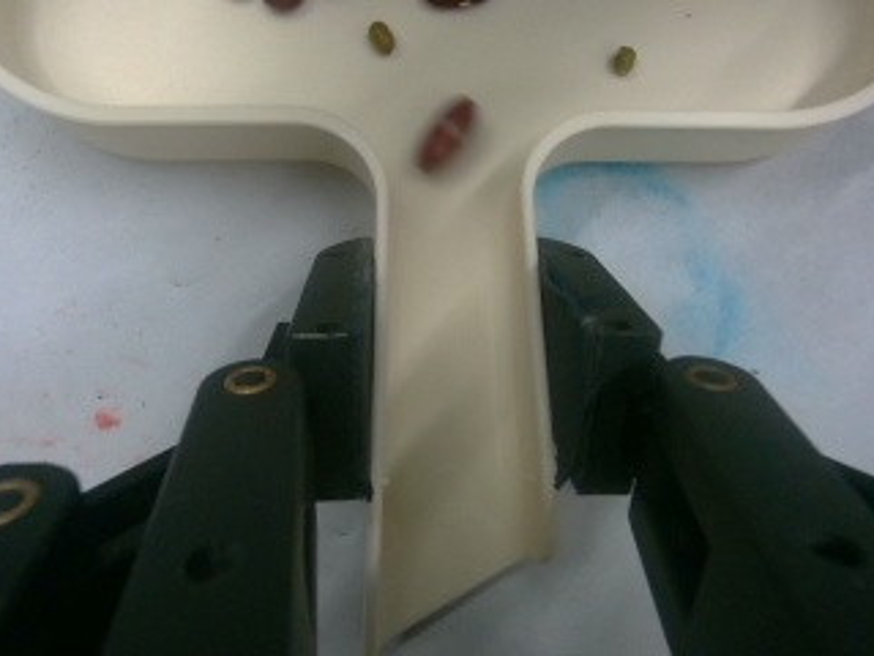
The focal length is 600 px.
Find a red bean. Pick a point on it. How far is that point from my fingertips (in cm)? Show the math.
Where the fingertips would meet: pixel (444, 302), depth ~ 10.8 cm
Red bean: pixel (443, 140), depth ~ 10.9 cm
Ahead = object depth - fingertip depth = 10.9 - 10.8 = 0.1 cm
Right of the fingertips ~ 0.0 cm
Down from the fingertips ~ -3.0 cm
Distance = sqrt(ahead**2 + right**2 + down**2) = sqrt(0.1**2 + 0.0**2 + (-3.0)**2) = 3.0 cm
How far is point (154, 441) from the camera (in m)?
0.108
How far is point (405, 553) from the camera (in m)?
0.094
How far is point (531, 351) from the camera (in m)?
0.096
